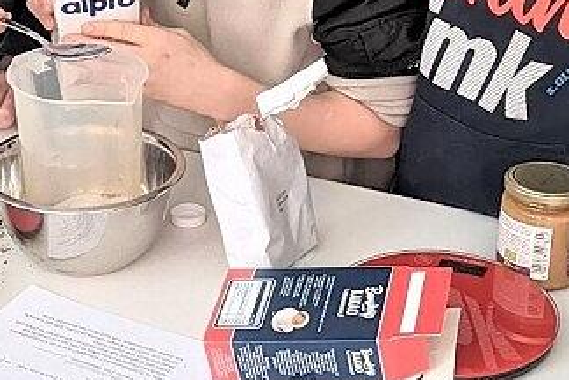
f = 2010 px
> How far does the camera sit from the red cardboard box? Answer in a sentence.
Seen from the camera, the red cardboard box lies at a depth of 5.9 ft.
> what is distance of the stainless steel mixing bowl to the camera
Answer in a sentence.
In camera coordinates, the stainless steel mixing bowl has a depth of 6.3 ft.
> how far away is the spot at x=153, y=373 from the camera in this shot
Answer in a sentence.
The camera sees the spot at x=153, y=373 at a depth of 6.0 ft.
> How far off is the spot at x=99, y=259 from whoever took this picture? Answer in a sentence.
The distance between the lens and the spot at x=99, y=259 is 6.4 ft.
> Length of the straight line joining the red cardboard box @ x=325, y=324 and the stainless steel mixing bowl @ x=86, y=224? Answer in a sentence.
The actual distance between the red cardboard box @ x=325, y=324 and the stainless steel mixing bowl @ x=86, y=224 is close to 0.9 ft.
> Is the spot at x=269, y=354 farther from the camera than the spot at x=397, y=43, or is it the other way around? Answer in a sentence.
Between the spot at x=269, y=354 and the spot at x=397, y=43, the object deeper in the scene is the spot at x=397, y=43.
